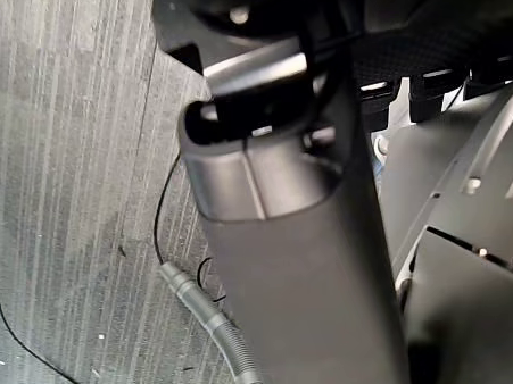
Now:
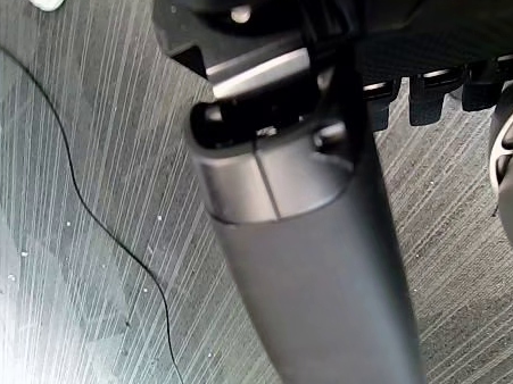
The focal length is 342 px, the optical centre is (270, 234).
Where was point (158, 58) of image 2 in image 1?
[78, 183]
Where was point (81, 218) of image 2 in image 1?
[15, 354]
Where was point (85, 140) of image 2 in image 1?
[12, 271]
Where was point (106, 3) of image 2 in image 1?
[19, 142]
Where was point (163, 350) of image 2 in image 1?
out of view
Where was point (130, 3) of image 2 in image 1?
[43, 139]
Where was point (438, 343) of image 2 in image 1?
out of view
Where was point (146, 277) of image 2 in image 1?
out of view
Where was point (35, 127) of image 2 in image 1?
out of view
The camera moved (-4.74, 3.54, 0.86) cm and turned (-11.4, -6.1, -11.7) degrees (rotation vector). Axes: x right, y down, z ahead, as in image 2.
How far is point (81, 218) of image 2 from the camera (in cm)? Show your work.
Match in image 1: (15, 354)
Lens distortion: small
Without the rotation = (15, 354) rotated by (11.4, 6.1, 11.7) degrees = (64, 232)
Parallax in x = 64 - 81 = -17 px
Pixels from centre = 64 - 270 = -206 px
Depth = (focal length * move right - pixels from centre * move ahead) / parallax = (342 * (-4.74) - (-206) * 0.86) / (-17) = (-1621.08 - (-177.16)) / (-17) = -1443.92 / (-17) = 84.9 cm
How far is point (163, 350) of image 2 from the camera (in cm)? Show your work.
Match in image 1: out of view, so can't triangulate
Depth ~ 91.0 cm
